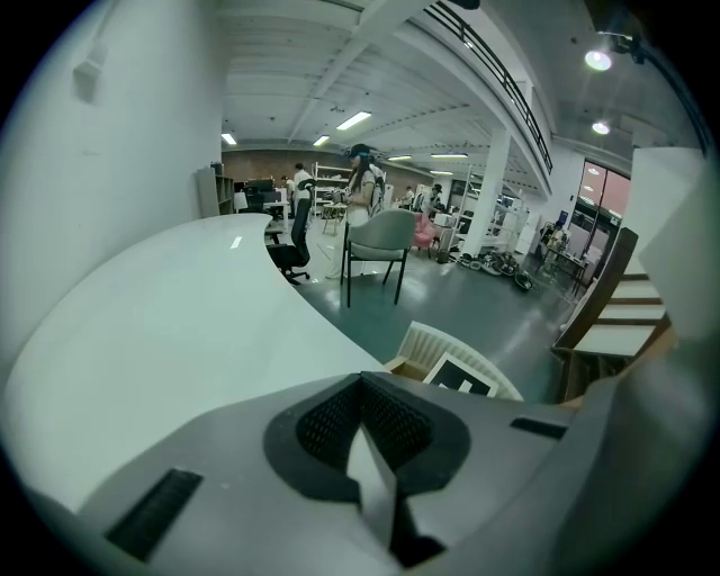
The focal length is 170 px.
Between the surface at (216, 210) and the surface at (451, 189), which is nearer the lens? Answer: The surface at (216, 210).
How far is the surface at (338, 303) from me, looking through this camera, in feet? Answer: Looks like 4.6 ft.
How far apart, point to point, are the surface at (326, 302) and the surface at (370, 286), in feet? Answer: Approximately 1.7 ft.
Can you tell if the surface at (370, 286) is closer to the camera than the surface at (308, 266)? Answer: yes
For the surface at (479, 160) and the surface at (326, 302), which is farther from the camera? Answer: The surface at (479, 160) is further.
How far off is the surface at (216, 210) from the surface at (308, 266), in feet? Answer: I'd say 4.8 ft.
